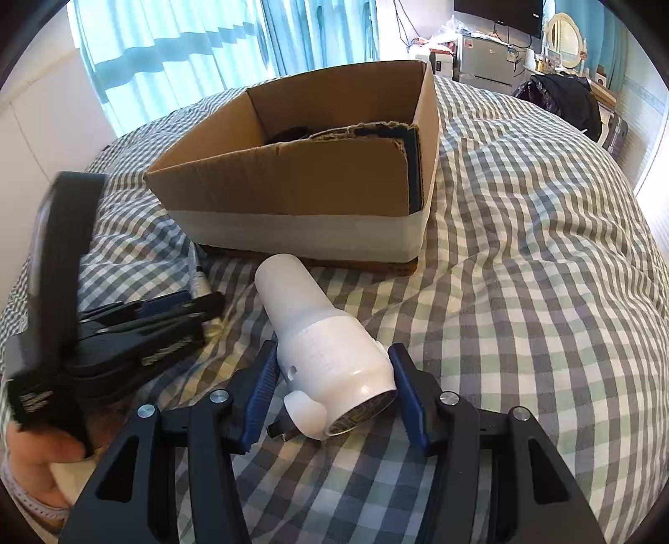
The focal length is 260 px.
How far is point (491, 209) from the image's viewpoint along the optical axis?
0.631 feet

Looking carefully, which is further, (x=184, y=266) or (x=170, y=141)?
(x=170, y=141)

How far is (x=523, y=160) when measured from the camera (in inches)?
8.18

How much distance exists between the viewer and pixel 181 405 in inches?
5.31

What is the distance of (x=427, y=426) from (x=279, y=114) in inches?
12.99

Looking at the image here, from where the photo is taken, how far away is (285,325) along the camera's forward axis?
11.4 cm

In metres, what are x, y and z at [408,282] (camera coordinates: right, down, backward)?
(0.052, 0.001, -0.173)

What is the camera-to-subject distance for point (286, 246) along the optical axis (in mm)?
176

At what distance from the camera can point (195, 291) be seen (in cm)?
18.9

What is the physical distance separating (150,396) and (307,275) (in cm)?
14.2

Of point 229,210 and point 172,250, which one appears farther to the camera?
point 172,250

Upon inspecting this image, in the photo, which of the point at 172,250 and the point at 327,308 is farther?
the point at 172,250

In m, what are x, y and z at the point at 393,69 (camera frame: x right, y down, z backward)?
(0.059, -0.208, -0.185)

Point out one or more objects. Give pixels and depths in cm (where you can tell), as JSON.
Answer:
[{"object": "tube", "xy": [197, 280], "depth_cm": 19.7}, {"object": "box", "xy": [293, 188], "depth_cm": 12.7}, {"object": "fridge", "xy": [489, 63]}]

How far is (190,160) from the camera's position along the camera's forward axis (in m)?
0.202

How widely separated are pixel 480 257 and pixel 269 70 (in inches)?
91.47

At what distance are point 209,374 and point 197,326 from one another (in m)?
0.051

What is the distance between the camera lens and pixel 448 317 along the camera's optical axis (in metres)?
0.134
